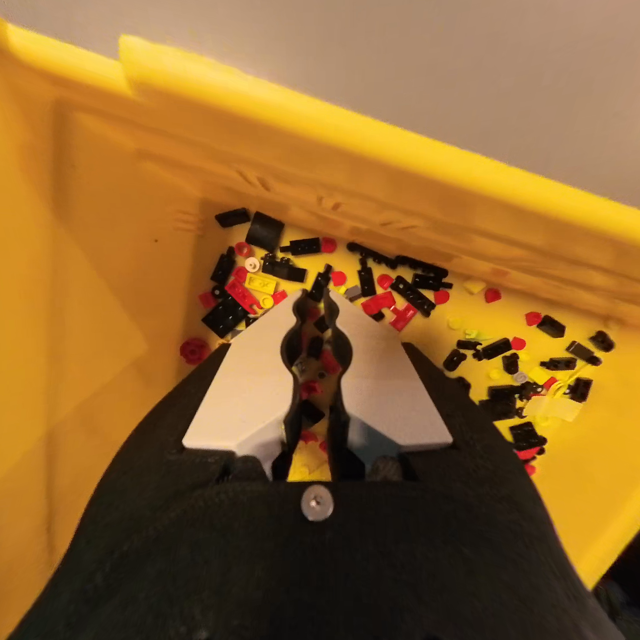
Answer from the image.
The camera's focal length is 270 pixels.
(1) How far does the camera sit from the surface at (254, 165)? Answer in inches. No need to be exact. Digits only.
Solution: 3
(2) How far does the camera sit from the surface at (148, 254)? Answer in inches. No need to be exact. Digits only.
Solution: 4
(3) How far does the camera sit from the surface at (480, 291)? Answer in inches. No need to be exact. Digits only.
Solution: 6
